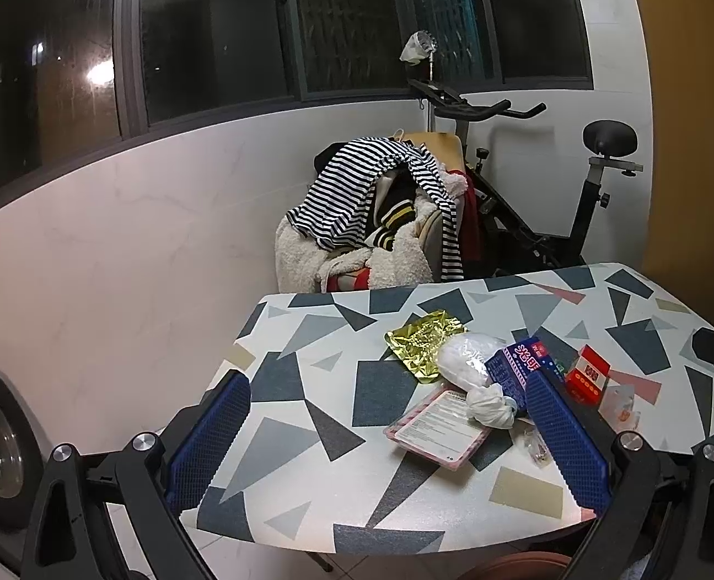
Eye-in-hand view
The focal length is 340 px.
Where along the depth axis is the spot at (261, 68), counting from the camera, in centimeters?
119.5 centimeters
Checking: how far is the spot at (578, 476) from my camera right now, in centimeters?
6.7 centimeters
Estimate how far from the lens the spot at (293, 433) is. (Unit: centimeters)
44.9 centimeters
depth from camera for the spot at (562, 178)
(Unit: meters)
1.217 meters
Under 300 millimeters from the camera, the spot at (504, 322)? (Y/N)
N
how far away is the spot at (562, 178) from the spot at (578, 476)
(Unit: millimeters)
1513 millimeters
